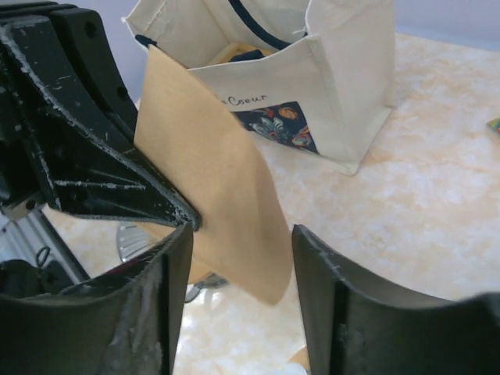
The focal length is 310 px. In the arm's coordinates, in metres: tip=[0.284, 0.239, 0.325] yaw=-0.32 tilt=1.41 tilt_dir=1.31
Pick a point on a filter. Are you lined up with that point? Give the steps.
Filter: pixel (211, 172)
Going straight down, the gripper lands at: (251, 241)
Error right in the image ~ -0.010 m
Error up in the image ~ 0.025 m
Image right, in the arm's axes = (cos(yaw), sin(yaw)) = (cos(-0.32), sin(-0.32)) = (0.949, -0.315)
Image up, in the arm's axes = (-sin(yaw), cos(yaw)) = (0.315, 0.949)
Move = error right * image right + error up * image up = -0.010 * (0.949, -0.315) + 0.025 * (0.315, 0.949) = (-0.002, 0.027) m
New position = tip + move = (0.284, 0.239) + (-0.002, 0.027) = (0.282, 0.266) m
Distance to move = sqrt((-0.002)**2 + 0.027**2) = 0.027 m
Lined up (within 0.02 m)? 0.027 >= 0.02, so no
